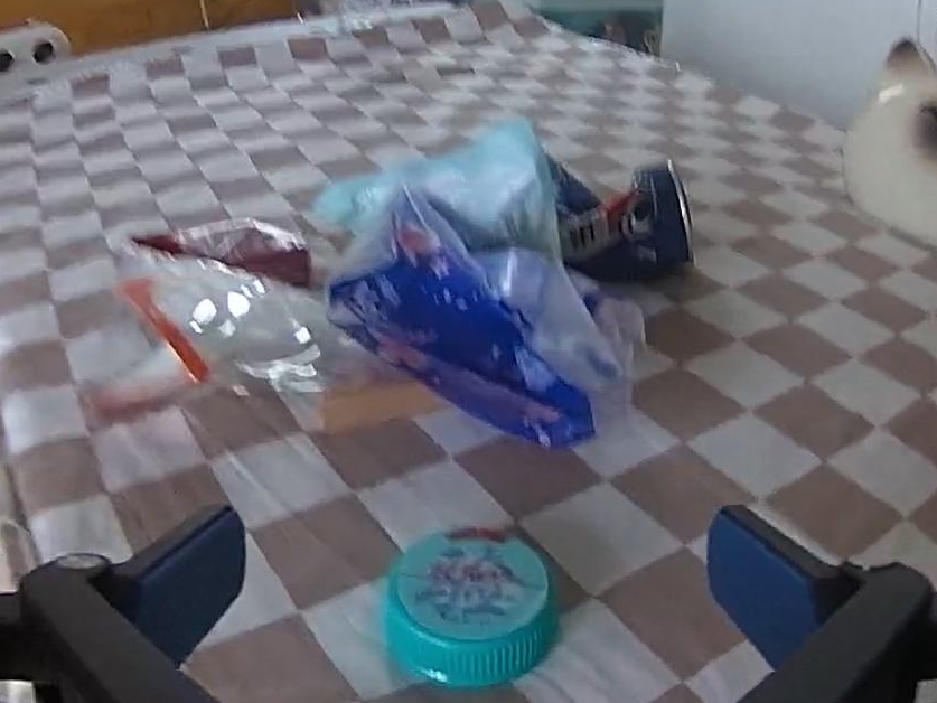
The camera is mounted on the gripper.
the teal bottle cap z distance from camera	216 mm
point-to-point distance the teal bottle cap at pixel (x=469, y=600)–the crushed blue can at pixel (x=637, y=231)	224 mm
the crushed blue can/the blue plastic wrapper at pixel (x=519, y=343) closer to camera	the blue plastic wrapper
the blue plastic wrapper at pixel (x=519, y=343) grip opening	61 mm
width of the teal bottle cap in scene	46 mm
